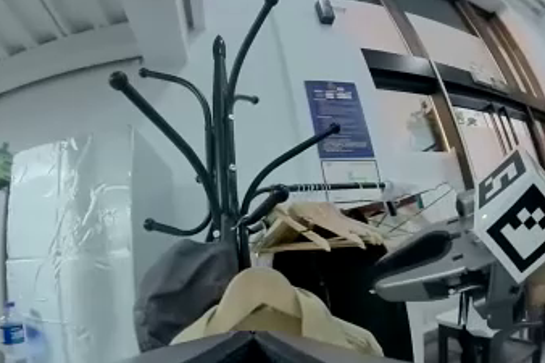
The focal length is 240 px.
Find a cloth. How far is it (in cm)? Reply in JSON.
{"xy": [189, 276], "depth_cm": 27.6}
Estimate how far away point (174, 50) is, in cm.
108.5
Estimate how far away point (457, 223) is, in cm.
21.4
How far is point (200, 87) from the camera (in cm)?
113.7
